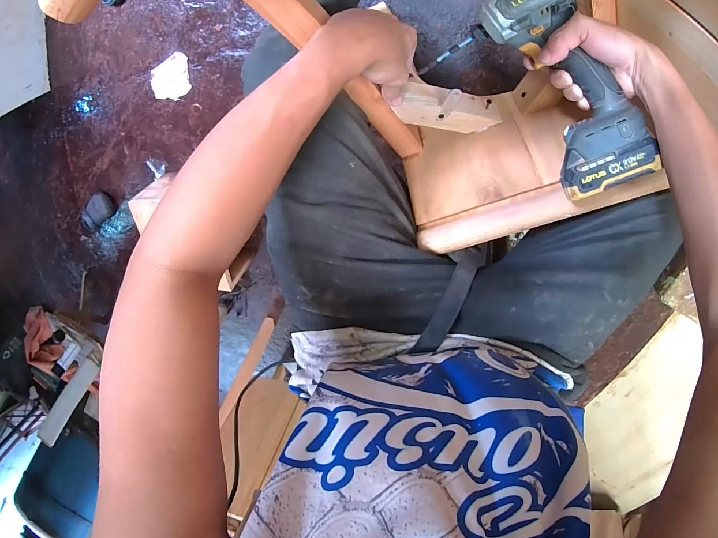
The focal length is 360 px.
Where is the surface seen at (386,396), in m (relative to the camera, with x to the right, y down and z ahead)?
(0.021, 0.092, 0.245)

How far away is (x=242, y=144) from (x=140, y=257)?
105 millimetres

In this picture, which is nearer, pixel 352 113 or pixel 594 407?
pixel 352 113

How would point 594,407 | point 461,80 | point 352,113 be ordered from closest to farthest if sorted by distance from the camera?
point 352,113 → point 461,80 → point 594,407

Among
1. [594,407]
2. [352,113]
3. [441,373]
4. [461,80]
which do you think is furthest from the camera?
[594,407]

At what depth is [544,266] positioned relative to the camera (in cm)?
37.6

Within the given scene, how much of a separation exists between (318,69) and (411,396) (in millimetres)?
252

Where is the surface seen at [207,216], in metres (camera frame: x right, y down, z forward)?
(-0.098, -0.035, 0.214)

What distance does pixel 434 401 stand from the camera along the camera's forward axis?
0.245 meters

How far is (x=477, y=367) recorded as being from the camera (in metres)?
0.286

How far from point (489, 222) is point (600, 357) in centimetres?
121.1

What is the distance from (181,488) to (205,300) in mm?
125

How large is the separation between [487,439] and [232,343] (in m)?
1.544

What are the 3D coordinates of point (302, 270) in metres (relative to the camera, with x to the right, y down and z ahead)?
(-0.062, 0.001, 0.388)

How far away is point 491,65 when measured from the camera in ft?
2.159

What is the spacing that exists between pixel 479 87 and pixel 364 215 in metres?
0.560

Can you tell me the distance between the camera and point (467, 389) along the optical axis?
10.30 inches

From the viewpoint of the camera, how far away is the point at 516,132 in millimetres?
393

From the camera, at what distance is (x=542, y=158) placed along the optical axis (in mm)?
369

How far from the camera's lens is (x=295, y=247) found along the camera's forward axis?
0.373 m

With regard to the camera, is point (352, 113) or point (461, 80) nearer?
point (352, 113)

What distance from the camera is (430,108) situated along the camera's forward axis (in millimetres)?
381

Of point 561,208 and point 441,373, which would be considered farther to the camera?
point 561,208
